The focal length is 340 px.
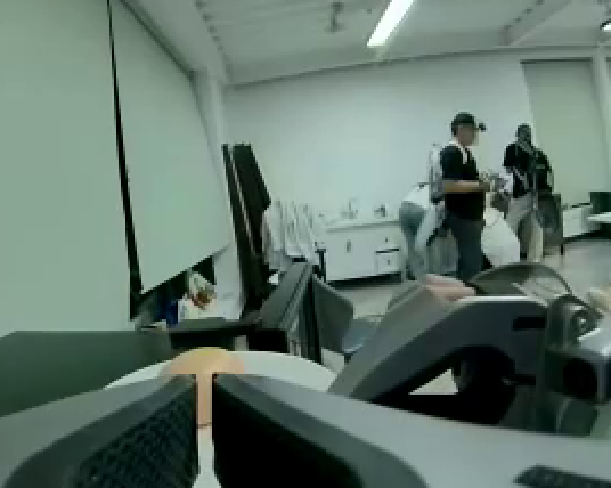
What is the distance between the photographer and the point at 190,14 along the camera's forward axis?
2322mm

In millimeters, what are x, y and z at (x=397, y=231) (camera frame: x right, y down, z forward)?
(1075, -137, 4126)

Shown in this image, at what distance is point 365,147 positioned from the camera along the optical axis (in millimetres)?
4251

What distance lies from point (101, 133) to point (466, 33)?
466.7 cm

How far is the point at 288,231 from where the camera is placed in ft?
10.607

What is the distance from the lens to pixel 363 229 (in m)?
4.094

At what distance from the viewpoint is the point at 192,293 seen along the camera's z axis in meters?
2.550

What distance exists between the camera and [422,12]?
10.910ft

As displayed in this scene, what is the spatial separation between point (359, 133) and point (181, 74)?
232.8cm

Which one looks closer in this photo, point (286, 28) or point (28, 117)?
point (28, 117)

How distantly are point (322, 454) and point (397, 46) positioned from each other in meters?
4.789

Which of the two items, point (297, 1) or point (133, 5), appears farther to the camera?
point (297, 1)

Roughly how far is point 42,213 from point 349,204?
3.718 meters

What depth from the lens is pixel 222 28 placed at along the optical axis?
289.2 cm

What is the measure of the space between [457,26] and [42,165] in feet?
15.377

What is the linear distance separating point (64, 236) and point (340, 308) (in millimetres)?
1242

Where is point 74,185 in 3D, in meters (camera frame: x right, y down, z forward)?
(-0.855, -0.211, 1.077)

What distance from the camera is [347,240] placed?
4.094 m

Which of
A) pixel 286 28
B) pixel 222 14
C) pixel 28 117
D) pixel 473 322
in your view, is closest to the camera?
pixel 473 322

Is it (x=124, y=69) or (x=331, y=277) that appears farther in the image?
(x=331, y=277)

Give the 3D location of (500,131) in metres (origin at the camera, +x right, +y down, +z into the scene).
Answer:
(2.631, -1.404, 4.386)

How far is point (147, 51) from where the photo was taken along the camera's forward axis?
1.916 meters

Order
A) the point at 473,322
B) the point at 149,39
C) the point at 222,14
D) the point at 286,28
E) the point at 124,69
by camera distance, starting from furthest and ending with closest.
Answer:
the point at 286,28
the point at 222,14
the point at 149,39
the point at 124,69
the point at 473,322
